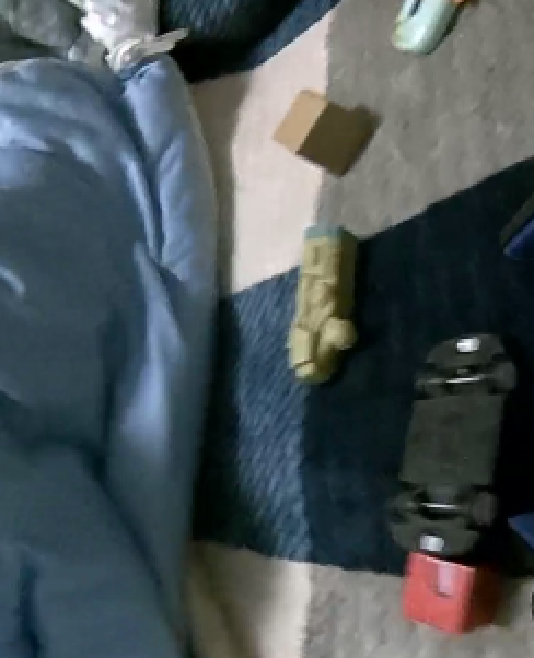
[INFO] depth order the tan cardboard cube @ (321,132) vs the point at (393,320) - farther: the tan cardboard cube @ (321,132)
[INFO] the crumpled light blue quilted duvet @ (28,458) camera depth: 23.9 cm
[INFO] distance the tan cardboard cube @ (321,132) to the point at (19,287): 16.6 cm
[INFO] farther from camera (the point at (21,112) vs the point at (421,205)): the point at (21,112)
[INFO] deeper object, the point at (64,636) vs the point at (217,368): the point at (217,368)
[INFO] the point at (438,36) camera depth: 22.0 cm
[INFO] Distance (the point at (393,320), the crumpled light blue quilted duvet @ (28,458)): 16.9 cm
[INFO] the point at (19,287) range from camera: 27.6 cm
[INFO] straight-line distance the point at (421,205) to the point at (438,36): 8.4 cm
